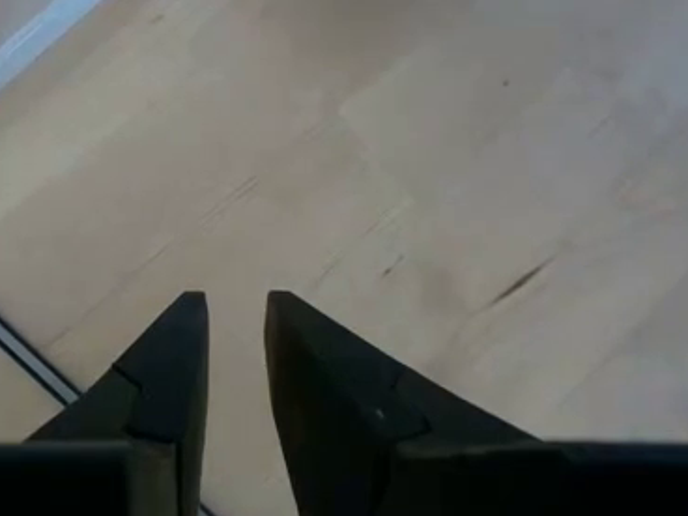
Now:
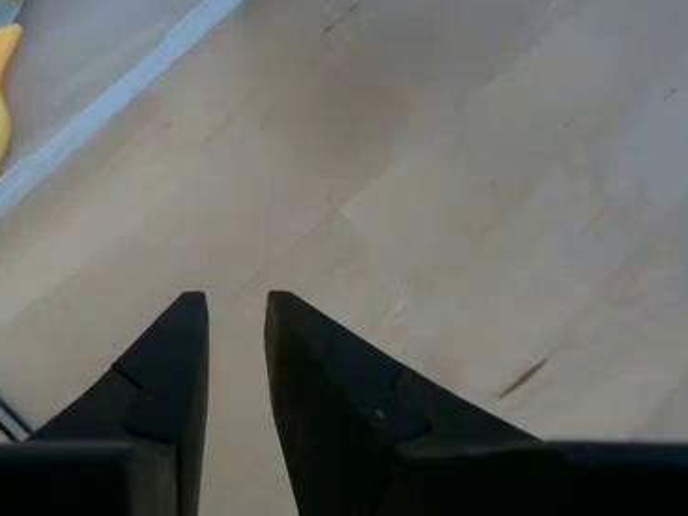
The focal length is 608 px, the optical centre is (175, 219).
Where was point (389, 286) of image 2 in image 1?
[382, 192]
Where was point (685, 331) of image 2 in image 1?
[683, 239]
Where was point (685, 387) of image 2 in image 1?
[677, 295]
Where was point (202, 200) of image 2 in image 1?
[187, 100]
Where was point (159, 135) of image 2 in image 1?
[141, 29]
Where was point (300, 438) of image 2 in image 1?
on the gripper
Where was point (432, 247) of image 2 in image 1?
[429, 151]
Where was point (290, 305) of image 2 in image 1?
on the gripper
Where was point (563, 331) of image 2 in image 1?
[559, 239]
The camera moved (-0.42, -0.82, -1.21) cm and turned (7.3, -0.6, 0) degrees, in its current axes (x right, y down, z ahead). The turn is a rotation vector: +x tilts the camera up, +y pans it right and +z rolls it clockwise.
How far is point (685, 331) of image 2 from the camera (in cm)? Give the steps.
Match in image 1: (683, 239)
Lens distortion: too large to triangulate
Depth ≈ 24.8 cm
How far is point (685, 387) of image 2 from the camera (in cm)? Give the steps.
Match in image 1: (677, 295)
Lens distortion: too large to triangulate
Depth ≈ 24.2 cm
